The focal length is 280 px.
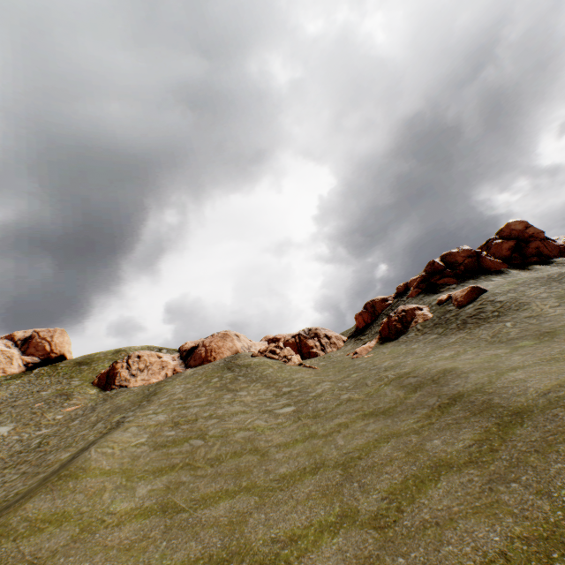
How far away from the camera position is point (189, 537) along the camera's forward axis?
8469 mm

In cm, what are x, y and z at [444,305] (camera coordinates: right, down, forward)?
(1664, 240, 2902)

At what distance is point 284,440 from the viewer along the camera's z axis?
46.4ft

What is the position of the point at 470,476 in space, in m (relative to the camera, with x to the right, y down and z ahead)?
(4.80, 4.93, 7.19)

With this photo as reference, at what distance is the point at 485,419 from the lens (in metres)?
9.12

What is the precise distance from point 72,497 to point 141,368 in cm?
3864

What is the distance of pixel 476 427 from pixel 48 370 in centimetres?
7246

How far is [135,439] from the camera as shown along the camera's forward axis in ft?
57.3

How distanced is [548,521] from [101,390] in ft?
172

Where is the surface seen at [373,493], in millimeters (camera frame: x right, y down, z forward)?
(2638, 6079, 8156)

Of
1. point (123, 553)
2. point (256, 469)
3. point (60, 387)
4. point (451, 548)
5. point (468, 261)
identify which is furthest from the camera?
point (60, 387)

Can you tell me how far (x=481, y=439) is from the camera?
827 centimetres

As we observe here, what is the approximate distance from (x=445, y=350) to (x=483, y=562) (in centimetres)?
1676

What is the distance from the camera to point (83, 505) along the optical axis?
36.0 feet

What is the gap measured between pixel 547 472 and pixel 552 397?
3.33 m

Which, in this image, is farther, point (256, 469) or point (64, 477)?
point (64, 477)

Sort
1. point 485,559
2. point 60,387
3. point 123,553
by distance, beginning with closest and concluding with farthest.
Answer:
point 485,559 < point 123,553 < point 60,387

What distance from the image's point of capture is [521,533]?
528cm

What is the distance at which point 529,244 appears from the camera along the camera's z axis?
125 ft

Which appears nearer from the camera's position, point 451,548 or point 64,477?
point 451,548

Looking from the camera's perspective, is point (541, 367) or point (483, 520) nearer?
point (483, 520)

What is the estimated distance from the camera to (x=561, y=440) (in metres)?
6.74

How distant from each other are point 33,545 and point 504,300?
30.3 meters
